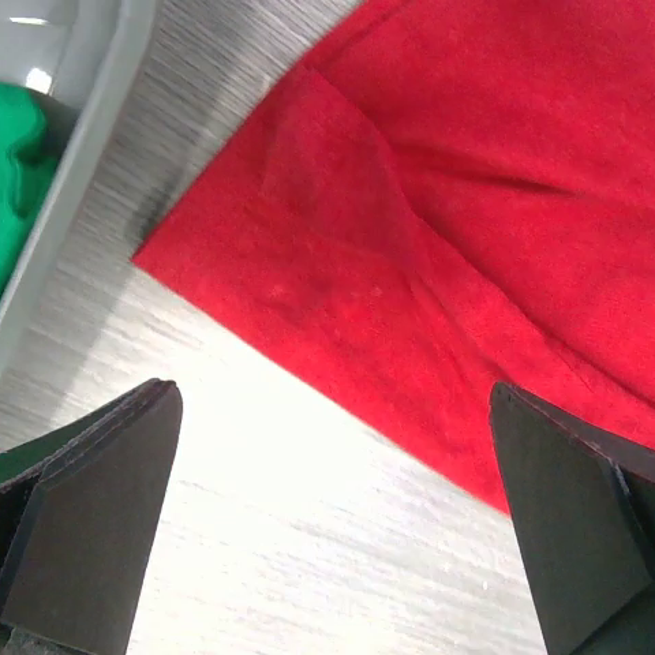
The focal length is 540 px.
Aligning the TCP with the red fabric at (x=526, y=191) requires a shift to the right.
The gripper's remaining advance to be level with the red fabric is 118 mm.
